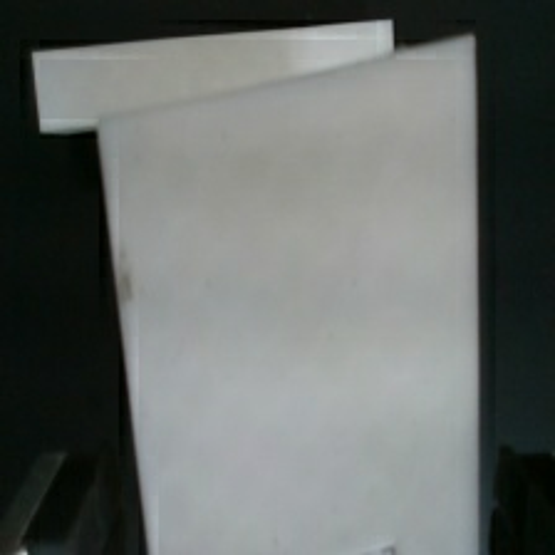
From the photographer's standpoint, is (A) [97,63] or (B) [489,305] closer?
(A) [97,63]

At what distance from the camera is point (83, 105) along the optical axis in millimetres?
183

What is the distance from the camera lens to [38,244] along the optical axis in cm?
21.4

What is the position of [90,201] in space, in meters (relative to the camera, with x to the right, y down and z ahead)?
(-0.105, -0.022, 0.215)

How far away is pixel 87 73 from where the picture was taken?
0.596 feet

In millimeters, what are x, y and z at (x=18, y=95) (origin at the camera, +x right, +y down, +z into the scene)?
(-137, -52, 205)

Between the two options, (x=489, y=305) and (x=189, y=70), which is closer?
(x=189, y=70)

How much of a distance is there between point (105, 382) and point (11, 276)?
5.9 centimetres

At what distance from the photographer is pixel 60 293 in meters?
0.218

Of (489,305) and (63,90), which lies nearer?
(63,90)

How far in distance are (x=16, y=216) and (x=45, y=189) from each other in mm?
18

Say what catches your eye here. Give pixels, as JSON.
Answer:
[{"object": "broad white panel", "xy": [286, 348]}]

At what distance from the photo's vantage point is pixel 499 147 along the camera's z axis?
8.84 inches

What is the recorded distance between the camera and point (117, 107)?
0.185m

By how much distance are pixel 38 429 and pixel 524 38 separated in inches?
11.88

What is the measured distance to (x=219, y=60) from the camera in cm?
18.8

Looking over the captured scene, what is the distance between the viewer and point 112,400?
0.748ft

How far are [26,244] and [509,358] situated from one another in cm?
28.1
